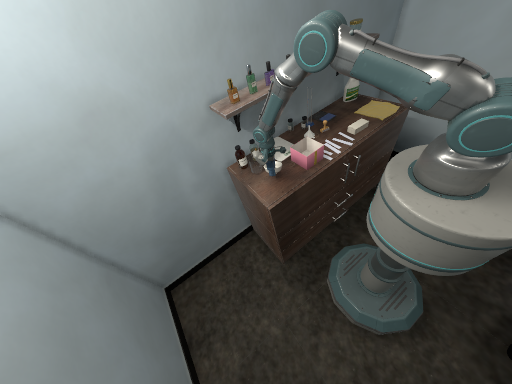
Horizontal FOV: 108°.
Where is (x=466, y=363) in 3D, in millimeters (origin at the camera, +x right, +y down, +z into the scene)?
(1140, 929, 1010)

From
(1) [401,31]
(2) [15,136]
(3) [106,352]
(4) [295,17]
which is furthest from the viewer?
(1) [401,31]

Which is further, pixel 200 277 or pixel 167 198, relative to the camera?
pixel 200 277

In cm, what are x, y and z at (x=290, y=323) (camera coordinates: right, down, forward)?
(23.8, 90.6, 128.5)

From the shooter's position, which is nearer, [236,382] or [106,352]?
[106,352]

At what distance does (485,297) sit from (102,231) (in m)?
2.297

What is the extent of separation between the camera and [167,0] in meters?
0.669

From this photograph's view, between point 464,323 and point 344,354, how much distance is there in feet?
2.402

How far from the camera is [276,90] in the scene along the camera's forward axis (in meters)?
0.598

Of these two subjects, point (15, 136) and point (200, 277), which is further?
point (200, 277)

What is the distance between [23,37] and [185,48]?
1.546ft

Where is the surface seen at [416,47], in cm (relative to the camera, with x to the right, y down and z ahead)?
(121.2, -109.1, 140.8)

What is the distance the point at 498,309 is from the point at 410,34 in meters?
1.925

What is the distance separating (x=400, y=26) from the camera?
1.415m

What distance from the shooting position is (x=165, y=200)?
110.5 centimetres

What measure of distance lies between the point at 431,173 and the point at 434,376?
1.269 metres

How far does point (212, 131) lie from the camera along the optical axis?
1038mm

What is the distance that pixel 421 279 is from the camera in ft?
4.230

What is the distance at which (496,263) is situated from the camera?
1259 mm

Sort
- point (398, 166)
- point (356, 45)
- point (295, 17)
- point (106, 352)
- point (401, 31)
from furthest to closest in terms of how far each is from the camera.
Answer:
point (401, 31)
point (295, 17)
point (106, 352)
point (398, 166)
point (356, 45)

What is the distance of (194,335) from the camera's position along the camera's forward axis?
1.359 metres

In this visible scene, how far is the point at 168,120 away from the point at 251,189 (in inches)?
20.97

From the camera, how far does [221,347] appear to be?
128.0cm
